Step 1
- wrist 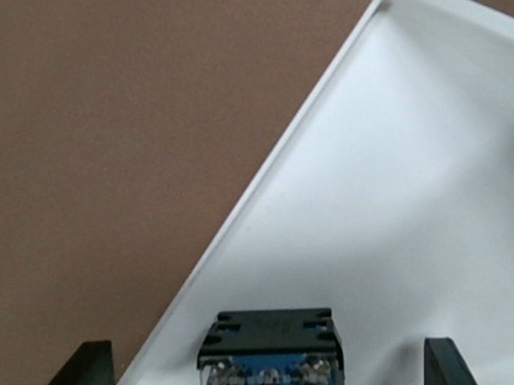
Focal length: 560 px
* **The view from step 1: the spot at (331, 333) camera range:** 15 cm
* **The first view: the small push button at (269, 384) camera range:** 14 cm
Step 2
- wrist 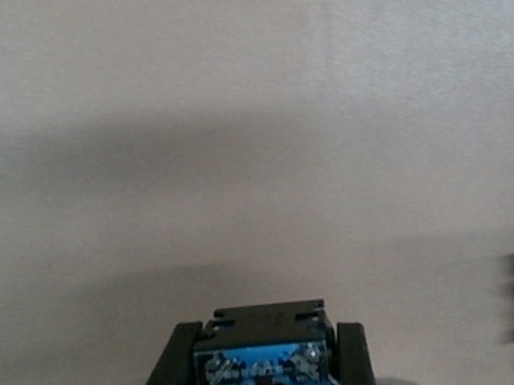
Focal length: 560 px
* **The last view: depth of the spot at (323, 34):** 22 cm
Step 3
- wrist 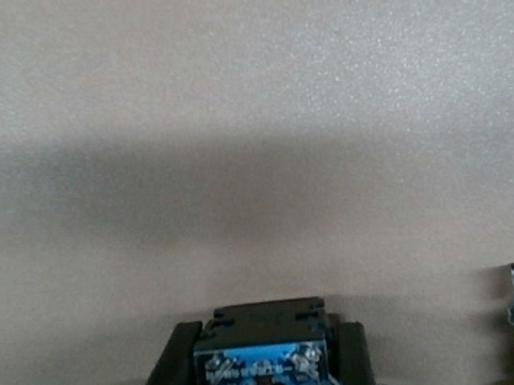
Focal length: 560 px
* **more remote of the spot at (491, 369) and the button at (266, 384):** The spot at (491, 369)
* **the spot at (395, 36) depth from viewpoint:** 15 cm
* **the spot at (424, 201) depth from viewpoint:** 16 cm
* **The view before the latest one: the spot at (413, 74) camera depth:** 22 cm
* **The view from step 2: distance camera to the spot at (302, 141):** 23 cm
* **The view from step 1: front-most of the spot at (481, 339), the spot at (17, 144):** The spot at (481, 339)
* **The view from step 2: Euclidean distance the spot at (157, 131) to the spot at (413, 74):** 11 cm
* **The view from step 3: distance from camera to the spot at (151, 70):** 16 cm
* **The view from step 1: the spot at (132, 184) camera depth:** 25 cm
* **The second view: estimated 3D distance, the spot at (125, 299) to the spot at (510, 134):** 18 cm
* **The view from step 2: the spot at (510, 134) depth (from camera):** 23 cm
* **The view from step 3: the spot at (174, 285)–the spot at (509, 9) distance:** 12 cm
